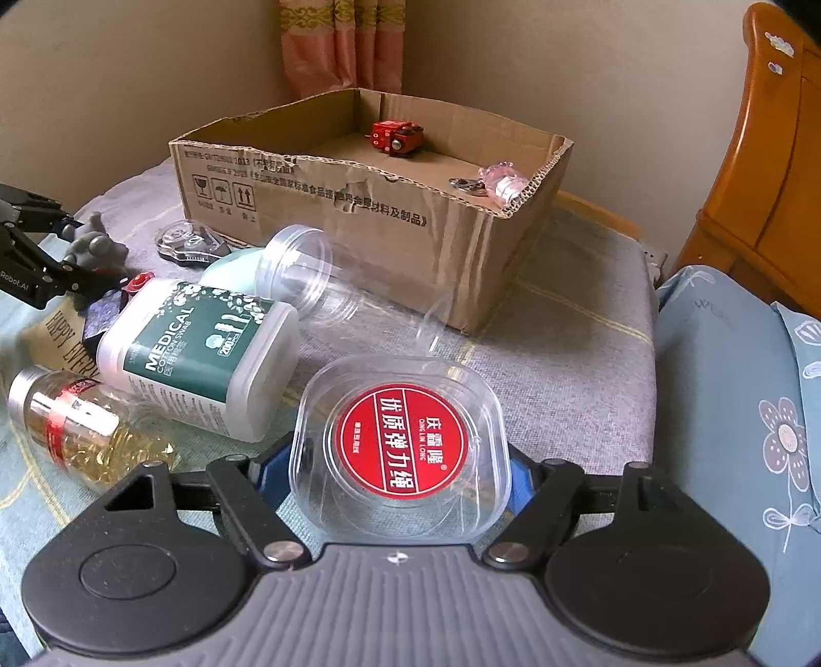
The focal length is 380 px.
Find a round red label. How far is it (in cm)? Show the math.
Position in the image: (400, 438)
Edges: (335, 441), (468, 441)
Span in the image = 468 - 335 = 133 px
Actual span ~ 4.1 cm
Distance = focal length * actual span / span in the image = 380 * 4.1 / 133 = 11.7 cm
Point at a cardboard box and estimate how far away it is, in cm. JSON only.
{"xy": [255, 174], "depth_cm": 20.3}
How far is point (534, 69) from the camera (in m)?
0.641
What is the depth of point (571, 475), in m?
0.084
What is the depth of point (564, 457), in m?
0.166
